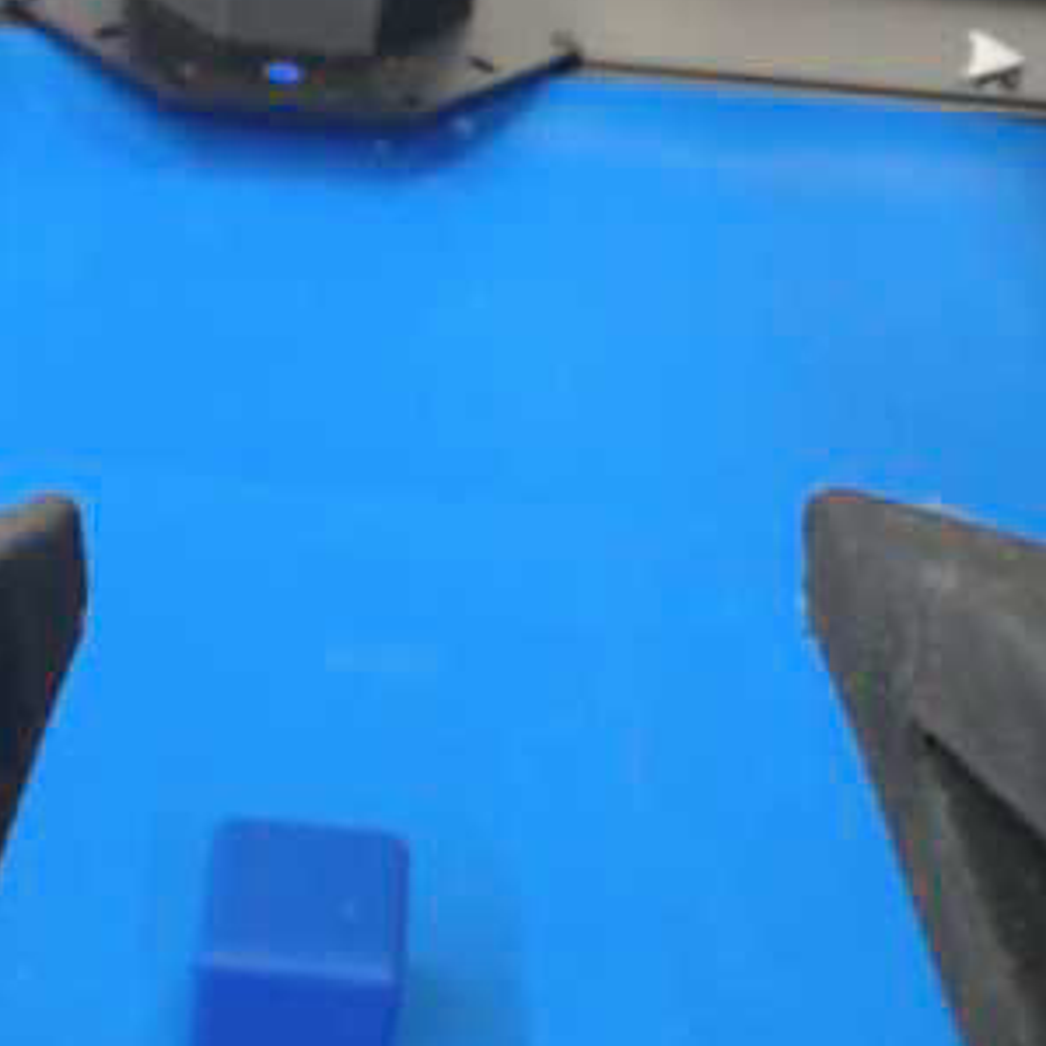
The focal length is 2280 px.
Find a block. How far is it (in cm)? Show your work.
Position in the image: (299, 956)
Opposite edges: (198, 951), (404, 969)
Span in pixels = √((404 − 198)² + (969 − 951)²) = 207 px
True span ≈ 3.9 cm
Distance = focal length × true span ÷ span in pixels = 2280 × 3.9 ÷ 207 = 43.0 cm
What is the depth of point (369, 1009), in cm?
43.4
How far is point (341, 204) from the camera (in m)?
0.72
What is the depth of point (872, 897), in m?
0.52
